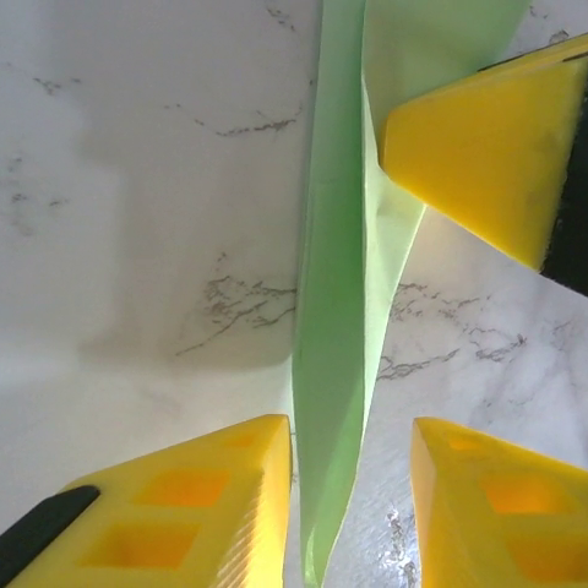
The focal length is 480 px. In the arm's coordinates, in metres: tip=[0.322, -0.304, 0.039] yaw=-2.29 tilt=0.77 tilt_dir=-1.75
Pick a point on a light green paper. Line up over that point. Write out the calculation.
Light green paper: at (420, 43)
Spot straight below the gripper: (285, 403)
Error right in the image: about 0.039 m
Error up in the image: about 0.089 m
Image right, in the arm's axes = (cos(yaw), sin(yaw)) = (cos(-2.29), sin(-2.29)) = (-0.659, -0.752)
Image up, in the arm's axes = (-sin(yaw), cos(yaw)) = (0.752, -0.659)
Move = error right * image right + error up * image up = 0.039 * (-0.659, -0.752) + 0.089 * (0.752, -0.659) = (0.041, -0.088) m
New position = tip + move = (0.322, -0.304) + (0.041, -0.088) = (0.363, -0.392) m
Distance to move = sqrt(0.041^2 + (-0.088)^2) = 0.097 m
Lined up before moving (within 0.02 m)? 0.097 >= 0.02, so no
